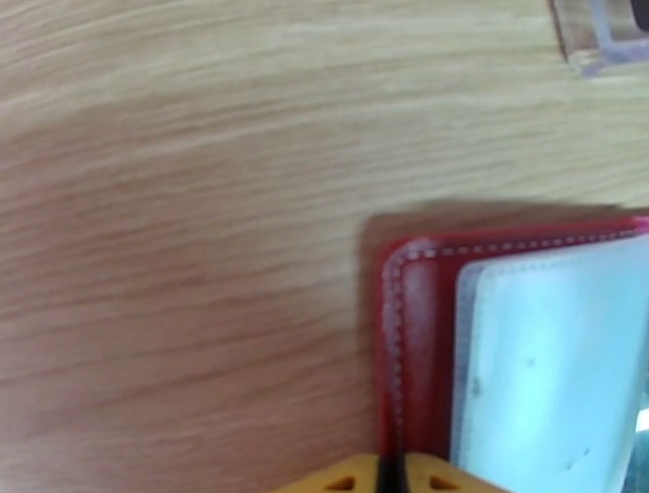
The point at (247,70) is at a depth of 7.8 cm.
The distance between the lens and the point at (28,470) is 8.1 cm.
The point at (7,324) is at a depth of 7.6 cm.
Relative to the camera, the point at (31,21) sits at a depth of 6.9 cm.
